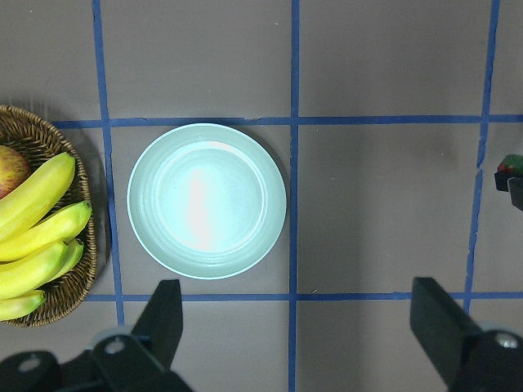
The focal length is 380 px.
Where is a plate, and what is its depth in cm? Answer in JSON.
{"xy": [207, 196], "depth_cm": 49.4}
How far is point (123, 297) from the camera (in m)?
0.53
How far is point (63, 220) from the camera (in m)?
0.44
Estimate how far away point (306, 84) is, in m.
0.47
